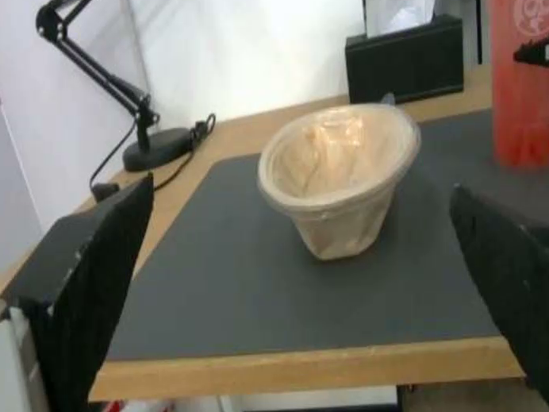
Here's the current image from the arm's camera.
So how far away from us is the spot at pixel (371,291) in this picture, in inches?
The depth is 12.9 inches.
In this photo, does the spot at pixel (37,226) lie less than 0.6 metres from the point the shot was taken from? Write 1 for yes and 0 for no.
0
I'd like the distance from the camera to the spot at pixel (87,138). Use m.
It's 1.006 metres away.
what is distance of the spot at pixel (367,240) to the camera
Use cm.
Close to 35.7 centimetres.
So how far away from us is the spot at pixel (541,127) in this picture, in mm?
It's 400 millimetres away.
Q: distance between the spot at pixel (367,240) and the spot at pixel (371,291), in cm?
My estimate is 4.2 centimetres.
